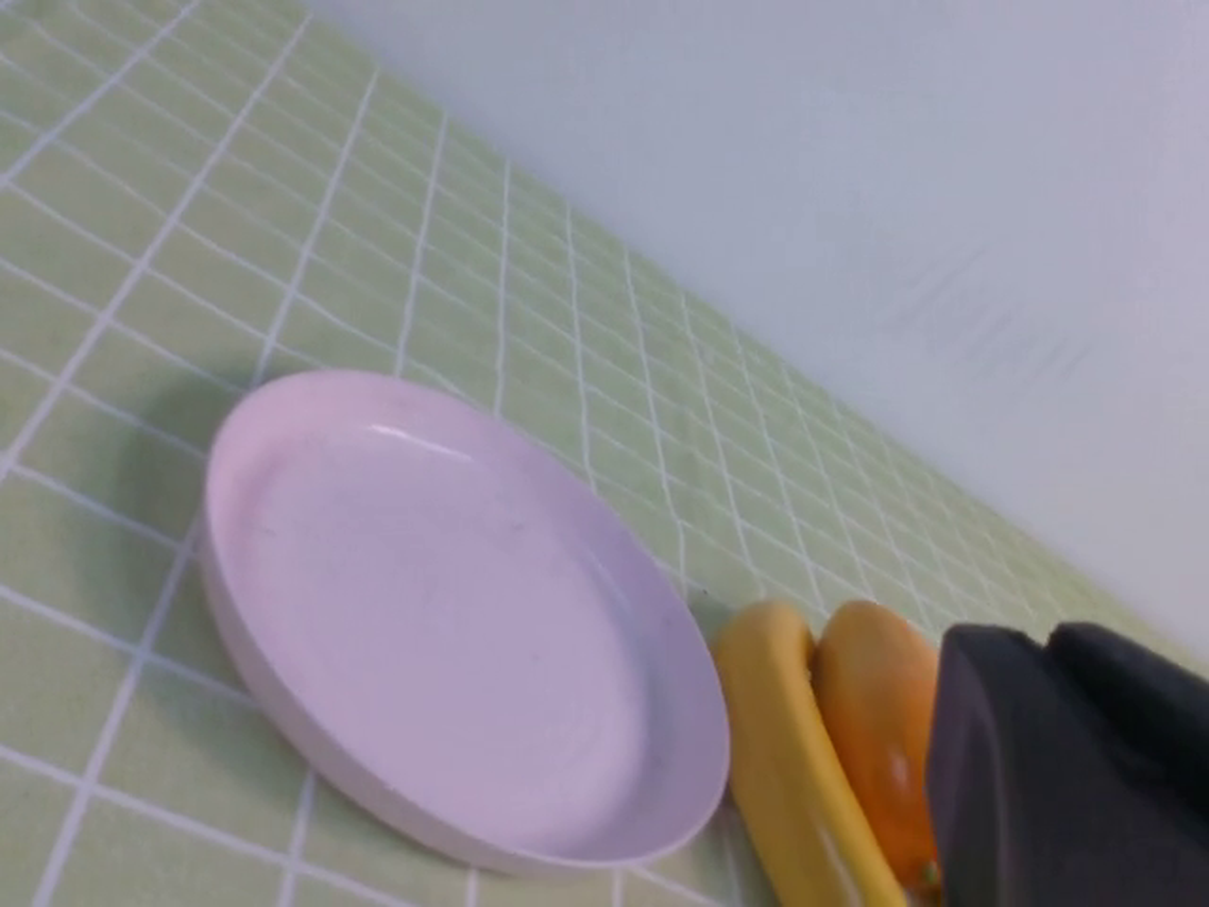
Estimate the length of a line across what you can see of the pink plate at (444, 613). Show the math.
True size ≈ 17.5 cm
Edge pixels: (224, 422), (688, 840)
Size in the image = √((688 − 224)² + (840 − 422)²) = 625 px
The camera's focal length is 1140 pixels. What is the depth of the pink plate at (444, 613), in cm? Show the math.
Depth = focal length × true size ÷ size in the image = 1140 × 17.5 ÷ 625 = 31.9 cm
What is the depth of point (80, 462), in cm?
30.5
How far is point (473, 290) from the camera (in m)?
0.552
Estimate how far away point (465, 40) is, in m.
0.693
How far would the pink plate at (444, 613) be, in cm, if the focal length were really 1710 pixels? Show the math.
Depth = focal length × true size ÷ size in the image = 1710 × 17.5 ÷ 625 = 47.9 cm
